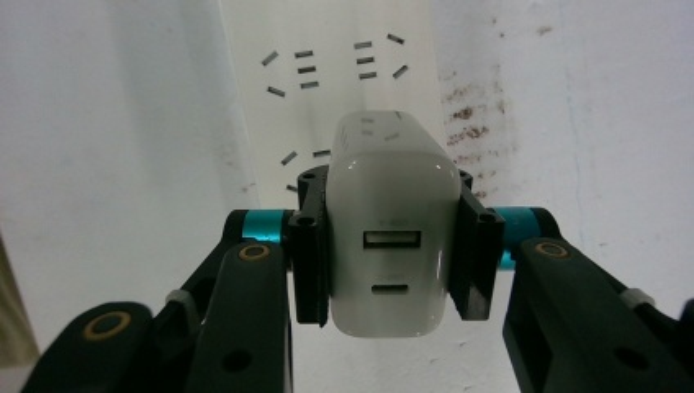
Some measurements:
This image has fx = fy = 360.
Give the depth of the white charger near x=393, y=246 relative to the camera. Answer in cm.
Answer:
8.9
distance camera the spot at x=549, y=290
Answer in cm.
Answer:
6.2
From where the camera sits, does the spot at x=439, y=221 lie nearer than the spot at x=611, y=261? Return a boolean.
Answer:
true
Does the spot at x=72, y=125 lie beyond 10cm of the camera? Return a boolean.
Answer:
true
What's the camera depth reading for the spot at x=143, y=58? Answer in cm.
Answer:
16.9
